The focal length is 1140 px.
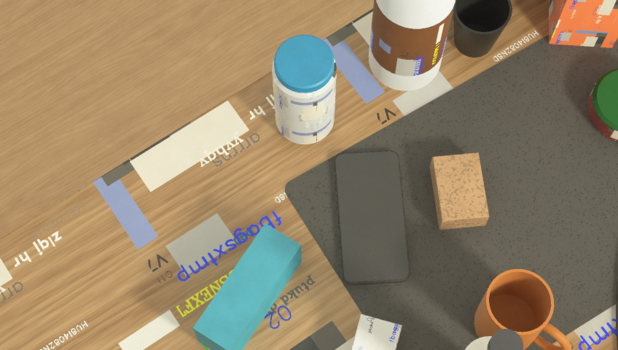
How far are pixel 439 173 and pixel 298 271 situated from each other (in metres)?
0.195

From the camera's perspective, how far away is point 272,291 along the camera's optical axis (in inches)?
48.19

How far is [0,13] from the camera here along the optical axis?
2144 millimetres

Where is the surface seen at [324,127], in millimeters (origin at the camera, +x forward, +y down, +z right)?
(1309, -55, 18)

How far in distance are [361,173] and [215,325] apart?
0.256m

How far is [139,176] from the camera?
1327mm

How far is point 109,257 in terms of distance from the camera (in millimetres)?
1291

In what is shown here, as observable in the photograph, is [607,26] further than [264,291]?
Yes

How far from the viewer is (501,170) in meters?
1.328

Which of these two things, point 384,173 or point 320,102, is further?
point 384,173

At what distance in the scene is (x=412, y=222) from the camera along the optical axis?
4.281 ft

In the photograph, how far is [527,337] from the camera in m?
1.179

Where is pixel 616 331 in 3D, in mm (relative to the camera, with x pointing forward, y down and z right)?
(1255, 173, 339)

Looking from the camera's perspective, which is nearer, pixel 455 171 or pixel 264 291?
pixel 264 291

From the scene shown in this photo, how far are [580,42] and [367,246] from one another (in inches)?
14.48

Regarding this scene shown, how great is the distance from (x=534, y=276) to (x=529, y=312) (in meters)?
0.089

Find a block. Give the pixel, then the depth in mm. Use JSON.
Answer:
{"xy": [249, 291], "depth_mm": 1213}

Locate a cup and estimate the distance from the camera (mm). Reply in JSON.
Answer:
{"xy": [480, 21], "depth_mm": 1389}

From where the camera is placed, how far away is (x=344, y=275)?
1.273 metres
